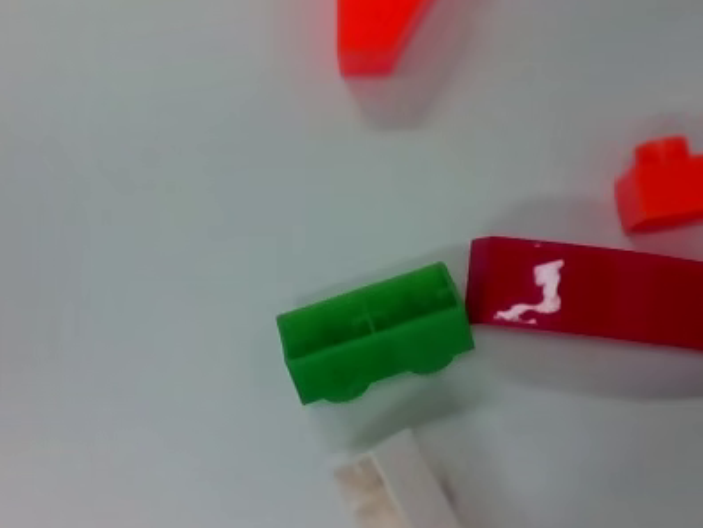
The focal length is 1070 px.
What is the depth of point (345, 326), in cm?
18.1
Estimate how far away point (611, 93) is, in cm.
19.7
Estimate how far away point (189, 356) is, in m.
0.189
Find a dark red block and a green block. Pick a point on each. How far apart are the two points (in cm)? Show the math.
Dark red block: at (558, 287), depth ≈ 18.1 cm
Green block: at (394, 326), depth ≈ 17.9 cm
Offset across the image ≈ 2.8 cm
Depth offset = 18.1 - 17.9 = 0.2 cm
Total distance = √(offset across the image² + depth offset²) = √(2.8² + 0.2²) = 2.8 cm
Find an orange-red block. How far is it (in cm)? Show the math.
Location: (671, 187)
Edges: (662, 140), (679, 225)
Size in pixels = √((679 - 662)² + (225 - 140)²) = 87 px
Actual size ≈ 1.5 cm
Depth = focal length × actual size / size in pixels = 1070 × 1.5 / 87 = 18.4 cm
